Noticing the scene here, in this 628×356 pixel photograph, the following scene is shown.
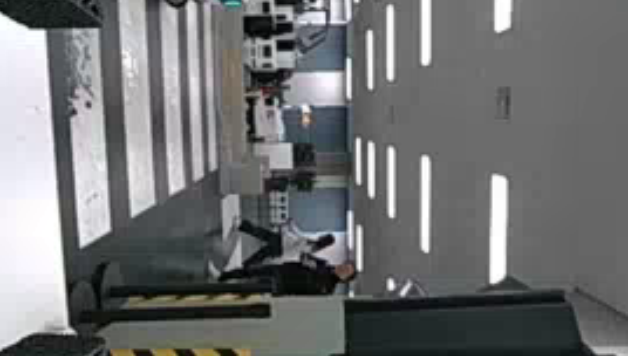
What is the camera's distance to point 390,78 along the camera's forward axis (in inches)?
344.55

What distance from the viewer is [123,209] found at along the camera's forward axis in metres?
2.944

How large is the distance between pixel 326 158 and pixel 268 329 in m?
9.930

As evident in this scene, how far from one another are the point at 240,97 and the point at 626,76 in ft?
19.565

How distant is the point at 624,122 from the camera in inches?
103.70

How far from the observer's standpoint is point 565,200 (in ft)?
10.556

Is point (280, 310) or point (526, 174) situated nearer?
point (280, 310)

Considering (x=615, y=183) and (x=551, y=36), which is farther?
(x=551, y=36)

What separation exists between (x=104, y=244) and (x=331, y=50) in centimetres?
1023.1

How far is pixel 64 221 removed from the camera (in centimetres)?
219.1

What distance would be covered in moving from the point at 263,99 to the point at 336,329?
7307mm

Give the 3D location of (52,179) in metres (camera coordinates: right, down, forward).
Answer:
(-0.302, 0.001, 0.576)

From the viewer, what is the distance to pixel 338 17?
11.965 metres

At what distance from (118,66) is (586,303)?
2.970 m

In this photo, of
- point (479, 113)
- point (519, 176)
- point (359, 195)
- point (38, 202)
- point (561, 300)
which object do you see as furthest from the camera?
point (359, 195)

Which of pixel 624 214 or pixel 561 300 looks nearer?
pixel 561 300

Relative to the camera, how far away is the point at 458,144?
5.315m

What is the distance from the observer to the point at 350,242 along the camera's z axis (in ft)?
41.550

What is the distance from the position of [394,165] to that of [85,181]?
6487mm

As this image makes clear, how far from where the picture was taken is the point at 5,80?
48.7cm

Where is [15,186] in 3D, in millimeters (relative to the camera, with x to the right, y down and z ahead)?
(-300, 8, 497)

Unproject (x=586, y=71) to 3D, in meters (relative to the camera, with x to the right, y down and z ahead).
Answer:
(1.563, -0.613, 2.961)

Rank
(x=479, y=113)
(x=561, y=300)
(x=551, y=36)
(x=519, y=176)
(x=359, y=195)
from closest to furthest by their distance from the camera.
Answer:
(x=561, y=300), (x=551, y=36), (x=519, y=176), (x=479, y=113), (x=359, y=195)
